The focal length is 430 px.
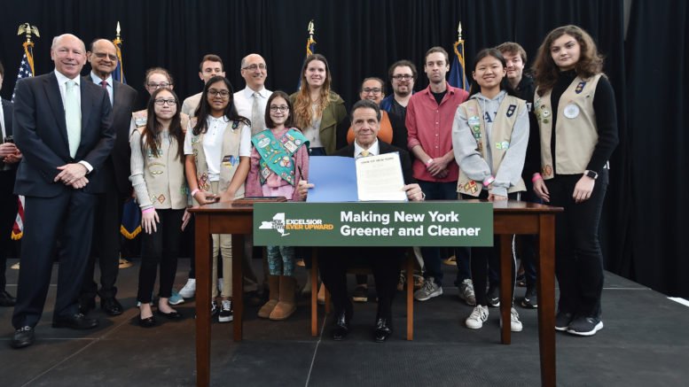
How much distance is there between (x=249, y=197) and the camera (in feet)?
6.84

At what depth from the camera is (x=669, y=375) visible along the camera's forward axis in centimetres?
182

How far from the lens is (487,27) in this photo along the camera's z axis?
468cm

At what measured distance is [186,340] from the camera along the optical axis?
7.49 feet

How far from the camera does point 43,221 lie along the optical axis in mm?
2297

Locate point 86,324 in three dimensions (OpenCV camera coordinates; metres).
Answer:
(-1.48, 0.75, 2.45)

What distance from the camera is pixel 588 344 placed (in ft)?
7.16

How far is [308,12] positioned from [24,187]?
3431 mm

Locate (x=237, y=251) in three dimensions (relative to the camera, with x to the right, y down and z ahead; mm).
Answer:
(-572, 312, 2279)

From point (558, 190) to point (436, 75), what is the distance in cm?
115

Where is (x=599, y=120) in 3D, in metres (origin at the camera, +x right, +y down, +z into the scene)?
(1.35, -0.38, 2.26)

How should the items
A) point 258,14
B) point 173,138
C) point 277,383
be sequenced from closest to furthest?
point 277,383
point 173,138
point 258,14

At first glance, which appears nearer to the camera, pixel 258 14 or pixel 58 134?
pixel 58 134

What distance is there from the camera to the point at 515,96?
7.91 feet

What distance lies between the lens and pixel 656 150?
4496mm

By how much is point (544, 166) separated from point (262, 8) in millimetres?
3605

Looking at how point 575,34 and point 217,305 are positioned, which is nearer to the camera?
point 575,34

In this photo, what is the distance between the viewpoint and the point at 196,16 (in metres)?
4.77

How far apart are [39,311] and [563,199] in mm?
2905

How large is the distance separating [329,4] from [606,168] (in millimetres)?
3482

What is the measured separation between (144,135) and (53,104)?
0.47 metres

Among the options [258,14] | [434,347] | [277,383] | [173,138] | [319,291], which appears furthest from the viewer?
[258,14]

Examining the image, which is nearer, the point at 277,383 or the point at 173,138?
the point at 277,383
